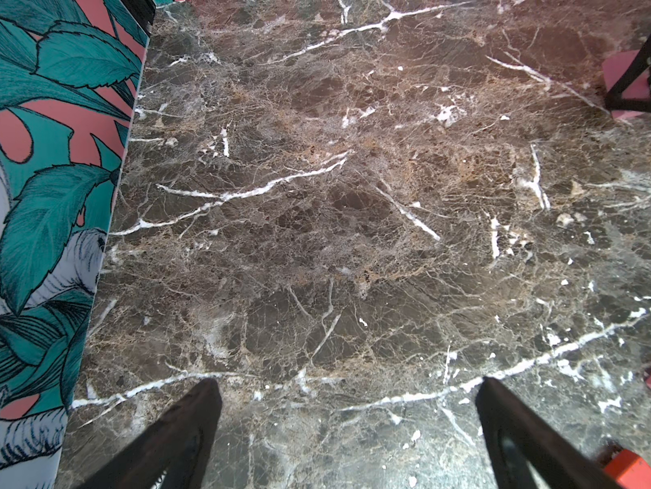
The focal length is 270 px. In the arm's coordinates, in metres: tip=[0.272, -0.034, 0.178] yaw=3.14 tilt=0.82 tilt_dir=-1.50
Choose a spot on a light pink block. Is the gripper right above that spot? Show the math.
Light pink block: pixel (615, 65)
Where the gripper would land: (361, 361)
Gap right in the image ~ 0.281 m
Gap up in the image ~ 0.275 m
Image right, in the arm's axes = (cos(yaw), sin(yaw)) = (cos(3.14), sin(3.14)) = (-1.000, 0.002)
Image up, in the arm's axes = (-sin(yaw), cos(yaw)) = (-0.002, -1.000)
Move = gap right * image right + gap up * image up = 0.281 * (-1.000, 0.002) + 0.275 * (-0.002, -1.000) = (-0.282, -0.274) m
Target = tip + move = (0.272, -0.034) + (-0.282, -0.274) = (-0.010, -0.308) m
Distance to move = sqrt((-0.282)**2 + (-0.274)**2) = 0.393 m
Lined up (within 0.02 m)? 0.393 >= 0.02, so no
